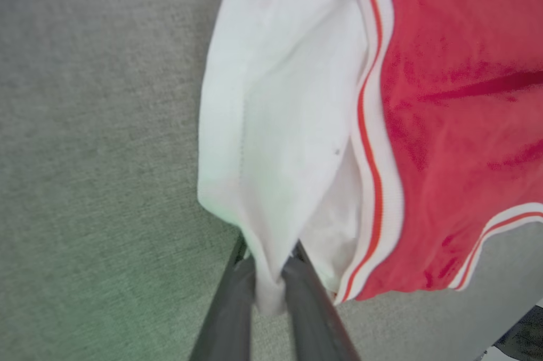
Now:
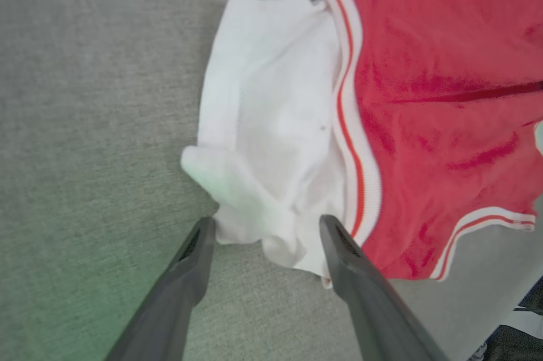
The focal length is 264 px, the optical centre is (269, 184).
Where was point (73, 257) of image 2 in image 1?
[75, 292]
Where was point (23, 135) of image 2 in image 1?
[8, 171]
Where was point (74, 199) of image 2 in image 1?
[69, 235]
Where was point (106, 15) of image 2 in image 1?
[83, 20]
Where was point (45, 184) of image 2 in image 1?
[38, 222]
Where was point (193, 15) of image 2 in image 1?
[184, 11]
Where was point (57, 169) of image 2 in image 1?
[48, 205]
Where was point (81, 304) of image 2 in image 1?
[88, 336]
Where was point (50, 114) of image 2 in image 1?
[34, 145]
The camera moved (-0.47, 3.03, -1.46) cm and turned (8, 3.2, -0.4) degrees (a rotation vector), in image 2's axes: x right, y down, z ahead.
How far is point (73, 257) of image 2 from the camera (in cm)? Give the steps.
Match in image 1: (75, 292)
Lens distortion: small
Without the rotation = (75, 292) rotated by (-8, -3.2, 0.4) degrees = (35, 343)
Disparity in y = 343 - 257 = 86 px
Pixels from centre = 343 - 184 = 159 px
Depth = (focal length * move down - pixels from centre * move ahead) / disparity = (264 * 3.03 - 159 * (-1.46)) / 86 = (799.92 - (-232.14)) / 86 = 1032.06 / 86 = 12.0 cm
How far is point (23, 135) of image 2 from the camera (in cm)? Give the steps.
Match in image 1: (8, 171)
Lens distortion: too large to triangulate
Depth ~ 11.5 cm
